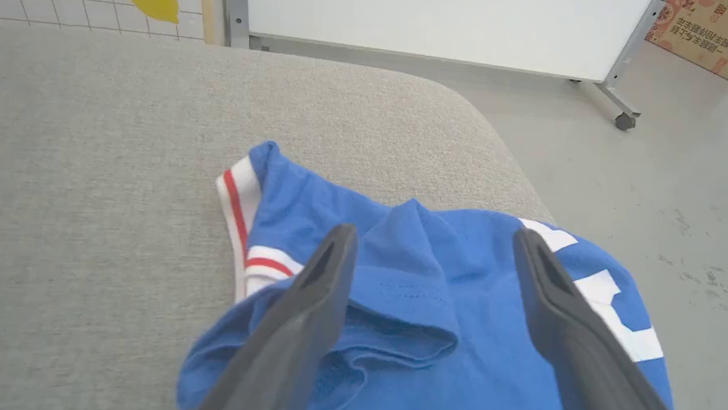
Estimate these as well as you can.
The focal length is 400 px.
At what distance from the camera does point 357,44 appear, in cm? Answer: 96.9 centimetres
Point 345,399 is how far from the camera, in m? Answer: 0.134 metres
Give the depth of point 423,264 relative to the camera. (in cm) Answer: 16.0 centimetres
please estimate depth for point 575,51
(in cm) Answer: 104.8 centimetres
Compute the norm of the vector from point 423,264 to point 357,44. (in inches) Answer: 35.8 inches
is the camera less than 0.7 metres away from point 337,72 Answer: yes
